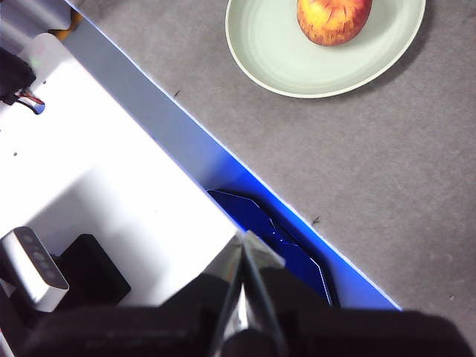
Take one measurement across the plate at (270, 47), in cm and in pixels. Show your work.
True span ≈ 17.5 cm
Edge pixels: (230, 49), (405, 49)
Apparent span = 405 - 230 = 175 px
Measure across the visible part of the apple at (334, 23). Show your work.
True span ≈ 6.3 cm
Edge pixels: (298, 23), (365, 23)
Apparent span = 365 - 298 = 67 px
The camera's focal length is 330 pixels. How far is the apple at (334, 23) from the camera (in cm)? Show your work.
Distance = focal length × true span / apparent span = 330 × 6.3 / 67 = 31.0 cm
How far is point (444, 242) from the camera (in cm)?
29.1
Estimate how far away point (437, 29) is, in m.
0.331
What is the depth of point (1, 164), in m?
0.454
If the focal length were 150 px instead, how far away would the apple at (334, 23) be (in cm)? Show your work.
Distance = focal length × true span / apparent span = 150 × 6.3 / 67 = 14.1 cm
